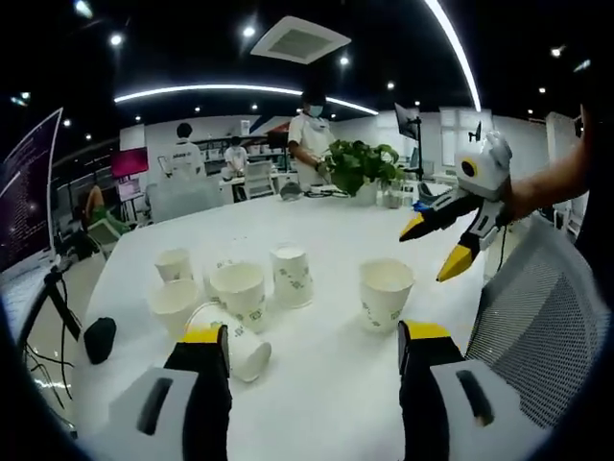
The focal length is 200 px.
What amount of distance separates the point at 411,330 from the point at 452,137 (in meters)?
6.195

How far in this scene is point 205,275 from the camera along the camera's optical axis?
293 millimetres

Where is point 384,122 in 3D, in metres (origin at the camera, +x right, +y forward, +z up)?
(2.231, 5.352, 3.319)

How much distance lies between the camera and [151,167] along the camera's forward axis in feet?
10.924

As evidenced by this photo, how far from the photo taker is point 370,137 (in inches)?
227.90

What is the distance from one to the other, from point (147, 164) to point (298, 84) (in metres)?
3.407

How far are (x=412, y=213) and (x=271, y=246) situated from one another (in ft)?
1.904

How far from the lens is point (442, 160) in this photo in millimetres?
4623

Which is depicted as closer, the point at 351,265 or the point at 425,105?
the point at 351,265

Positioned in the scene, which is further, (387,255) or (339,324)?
(387,255)

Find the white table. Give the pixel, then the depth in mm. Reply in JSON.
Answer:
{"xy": [325, 395], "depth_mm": 163}

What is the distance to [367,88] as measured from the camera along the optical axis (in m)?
3.911

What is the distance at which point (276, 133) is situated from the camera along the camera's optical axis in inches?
155.23

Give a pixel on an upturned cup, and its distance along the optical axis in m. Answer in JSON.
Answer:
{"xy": [291, 277], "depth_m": 0.291}

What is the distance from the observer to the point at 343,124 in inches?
247.01

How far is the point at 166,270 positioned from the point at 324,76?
4.521 m

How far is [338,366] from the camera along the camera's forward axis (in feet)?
0.654

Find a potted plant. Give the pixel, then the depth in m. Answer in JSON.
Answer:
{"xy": [360, 165], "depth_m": 0.787}

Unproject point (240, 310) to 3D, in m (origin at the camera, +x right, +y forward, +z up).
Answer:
(-0.088, 0.224, -0.098)

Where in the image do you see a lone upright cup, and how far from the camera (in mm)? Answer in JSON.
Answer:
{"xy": [385, 293], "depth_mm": 208}

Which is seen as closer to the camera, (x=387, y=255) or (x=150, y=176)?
(x=387, y=255)
